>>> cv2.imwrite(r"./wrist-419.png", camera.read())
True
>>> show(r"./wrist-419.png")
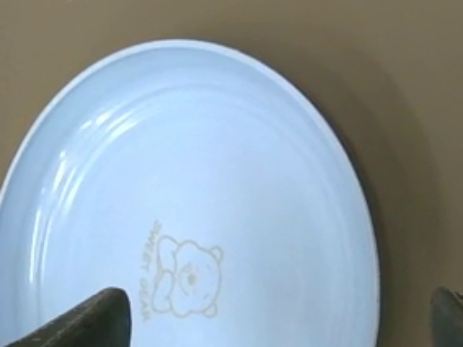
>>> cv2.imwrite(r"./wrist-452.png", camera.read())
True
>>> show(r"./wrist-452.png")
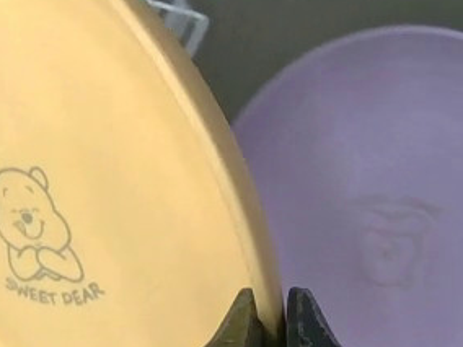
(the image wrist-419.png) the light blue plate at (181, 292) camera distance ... 266 mm
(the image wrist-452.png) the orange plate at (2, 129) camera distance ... 188 mm
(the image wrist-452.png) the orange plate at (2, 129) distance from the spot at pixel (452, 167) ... 194 mm
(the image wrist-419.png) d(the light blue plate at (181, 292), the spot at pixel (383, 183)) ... 95 mm
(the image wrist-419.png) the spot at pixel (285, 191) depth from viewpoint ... 244 mm
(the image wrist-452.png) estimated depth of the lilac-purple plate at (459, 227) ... 280 mm
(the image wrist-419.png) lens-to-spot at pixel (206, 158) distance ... 268 mm
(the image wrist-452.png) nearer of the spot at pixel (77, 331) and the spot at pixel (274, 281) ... the spot at pixel (274, 281)
